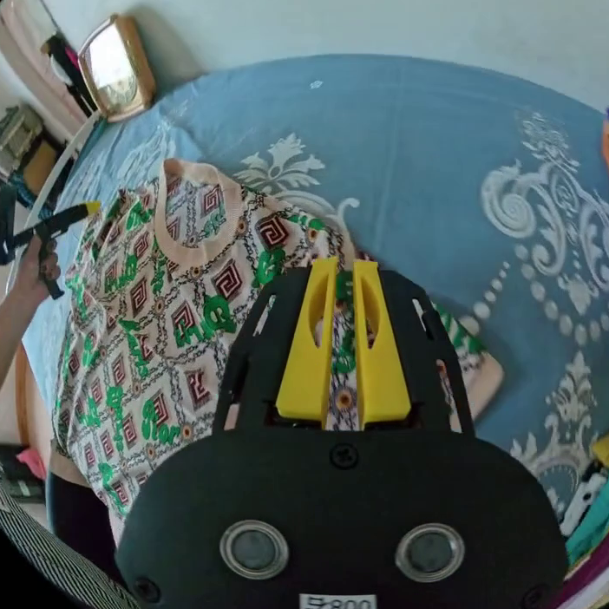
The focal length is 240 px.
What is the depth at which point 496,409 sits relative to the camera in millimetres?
209

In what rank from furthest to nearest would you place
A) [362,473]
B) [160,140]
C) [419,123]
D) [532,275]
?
[160,140]
[419,123]
[532,275]
[362,473]

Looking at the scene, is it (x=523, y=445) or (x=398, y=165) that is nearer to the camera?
(x=523, y=445)

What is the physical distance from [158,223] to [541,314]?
0.659 metres

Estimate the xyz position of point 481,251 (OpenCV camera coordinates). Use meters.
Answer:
(0.221, -0.062, 0.247)

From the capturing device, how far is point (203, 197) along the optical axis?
40.8 centimetres

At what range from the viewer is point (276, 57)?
18.47 inches

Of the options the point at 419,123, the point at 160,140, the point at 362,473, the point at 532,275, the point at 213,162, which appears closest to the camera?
the point at 362,473

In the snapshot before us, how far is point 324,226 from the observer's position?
29.8 centimetres

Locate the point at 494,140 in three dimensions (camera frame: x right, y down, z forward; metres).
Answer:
(0.308, -0.266, 0.256)

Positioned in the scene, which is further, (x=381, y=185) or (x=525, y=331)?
(x=381, y=185)

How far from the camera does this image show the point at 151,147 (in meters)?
0.554

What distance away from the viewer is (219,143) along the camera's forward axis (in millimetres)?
438

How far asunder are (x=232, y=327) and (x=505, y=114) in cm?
60.2

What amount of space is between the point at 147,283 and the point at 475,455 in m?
0.503

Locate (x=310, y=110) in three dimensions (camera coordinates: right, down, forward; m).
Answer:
(-0.003, -0.375, 0.381)

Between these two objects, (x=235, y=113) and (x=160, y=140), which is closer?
(x=235, y=113)

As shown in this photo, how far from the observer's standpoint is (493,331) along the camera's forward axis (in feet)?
0.747

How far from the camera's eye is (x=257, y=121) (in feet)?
1.373

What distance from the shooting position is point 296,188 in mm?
350

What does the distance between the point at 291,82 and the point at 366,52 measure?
211 mm

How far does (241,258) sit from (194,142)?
37.7 centimetres

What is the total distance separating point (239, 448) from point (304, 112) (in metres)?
0.523
